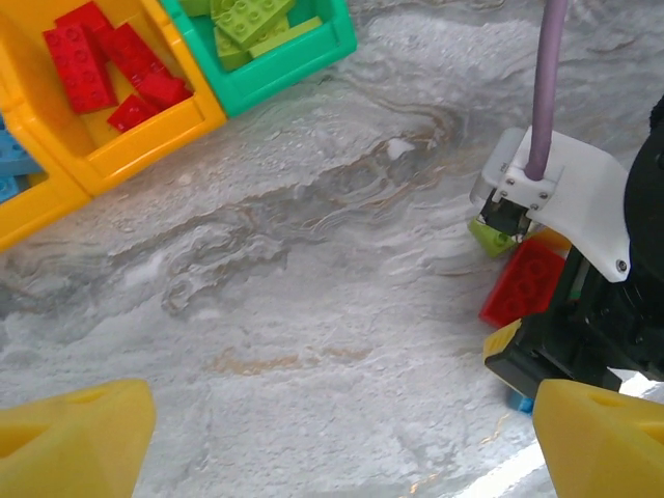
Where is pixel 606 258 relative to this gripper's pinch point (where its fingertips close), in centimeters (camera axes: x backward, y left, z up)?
(-7.9, -11.4, 3.1)

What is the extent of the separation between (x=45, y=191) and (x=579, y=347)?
35.8cm

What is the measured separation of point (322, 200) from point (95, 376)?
0.718 feet

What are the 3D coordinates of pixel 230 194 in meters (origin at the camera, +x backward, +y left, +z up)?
(-0.335, 0.087, 0.045)

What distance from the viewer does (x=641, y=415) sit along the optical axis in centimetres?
7.1

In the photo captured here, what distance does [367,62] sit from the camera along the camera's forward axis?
1.174 feet

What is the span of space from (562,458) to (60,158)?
1.106 ft

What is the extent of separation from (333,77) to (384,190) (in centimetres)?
11.5

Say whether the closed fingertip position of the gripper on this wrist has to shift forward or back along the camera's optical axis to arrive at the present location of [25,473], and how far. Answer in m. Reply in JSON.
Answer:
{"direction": "back", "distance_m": 0.035}

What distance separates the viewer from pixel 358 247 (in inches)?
12.48

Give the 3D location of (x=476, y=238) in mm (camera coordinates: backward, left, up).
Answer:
(-312, -107, 9)

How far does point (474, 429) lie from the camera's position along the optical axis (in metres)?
0.28

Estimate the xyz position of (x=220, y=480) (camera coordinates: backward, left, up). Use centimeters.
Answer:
(-28.2, 8.1, -16.1)

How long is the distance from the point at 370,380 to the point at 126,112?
0.943ft

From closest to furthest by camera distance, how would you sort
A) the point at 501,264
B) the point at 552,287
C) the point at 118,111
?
1. the point at 552,287
2. the point at 501,264
3. the point at 118,111

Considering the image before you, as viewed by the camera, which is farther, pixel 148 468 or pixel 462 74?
pixel 462 74

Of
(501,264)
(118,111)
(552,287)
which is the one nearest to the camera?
(552,287)

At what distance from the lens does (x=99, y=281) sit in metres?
0.32

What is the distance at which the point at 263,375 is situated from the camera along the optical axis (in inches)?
11.72

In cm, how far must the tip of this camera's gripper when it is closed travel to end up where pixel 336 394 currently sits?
21.0

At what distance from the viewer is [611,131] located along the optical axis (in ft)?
1.07

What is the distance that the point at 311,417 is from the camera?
0.29 m

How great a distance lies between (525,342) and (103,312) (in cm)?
30.0

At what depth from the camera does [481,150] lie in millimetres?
330

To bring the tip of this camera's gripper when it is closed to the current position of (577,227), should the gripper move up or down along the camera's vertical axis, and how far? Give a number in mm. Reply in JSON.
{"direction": "up", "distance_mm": 44}

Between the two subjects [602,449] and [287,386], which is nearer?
[602,449]

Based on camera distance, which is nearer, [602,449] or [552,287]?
[602,449]
